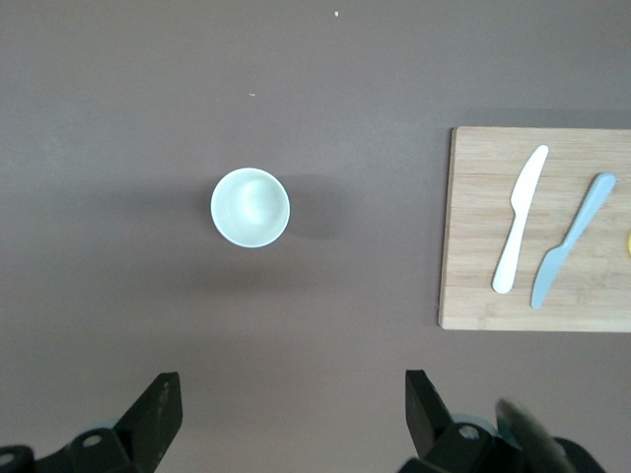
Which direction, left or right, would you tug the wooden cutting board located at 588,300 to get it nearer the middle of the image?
left
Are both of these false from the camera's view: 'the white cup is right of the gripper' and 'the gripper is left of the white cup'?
yes
